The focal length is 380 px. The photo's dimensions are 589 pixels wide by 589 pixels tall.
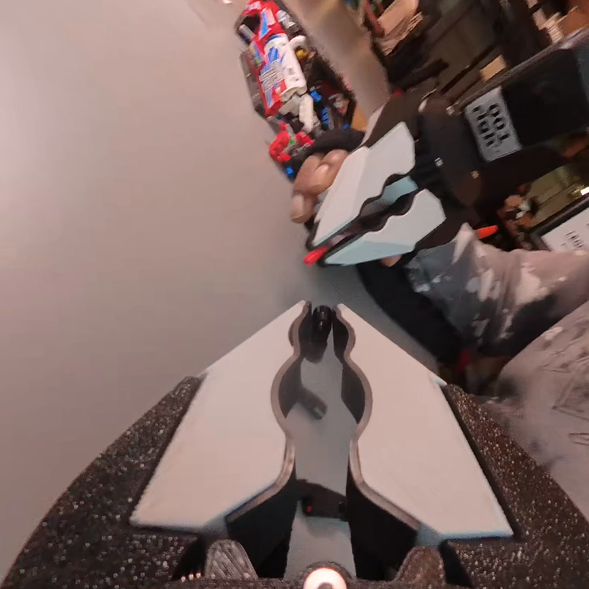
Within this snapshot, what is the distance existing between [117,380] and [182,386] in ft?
0.21

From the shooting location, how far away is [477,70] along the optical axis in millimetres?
5274

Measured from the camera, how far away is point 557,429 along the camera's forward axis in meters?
0.24

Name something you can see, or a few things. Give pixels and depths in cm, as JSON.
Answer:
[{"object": "red pin", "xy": [312, 256], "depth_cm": 19.3}, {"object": "red-white toy car", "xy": [276, 64], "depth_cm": 42.3}]

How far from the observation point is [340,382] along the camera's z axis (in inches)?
9.74

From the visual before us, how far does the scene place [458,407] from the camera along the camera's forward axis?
8.3 cm

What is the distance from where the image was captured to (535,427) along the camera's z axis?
0.26 m

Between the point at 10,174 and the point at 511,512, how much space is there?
202 millimetres

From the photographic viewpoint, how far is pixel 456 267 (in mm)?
380

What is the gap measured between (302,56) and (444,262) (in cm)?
26.6

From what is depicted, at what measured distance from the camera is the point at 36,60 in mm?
219

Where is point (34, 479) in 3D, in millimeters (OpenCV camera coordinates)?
(-75, 55, 111)

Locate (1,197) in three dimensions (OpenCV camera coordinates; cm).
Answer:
(-10.8, -3.3, 15.9)

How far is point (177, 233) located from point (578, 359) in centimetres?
29.9

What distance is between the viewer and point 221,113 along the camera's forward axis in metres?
0.35
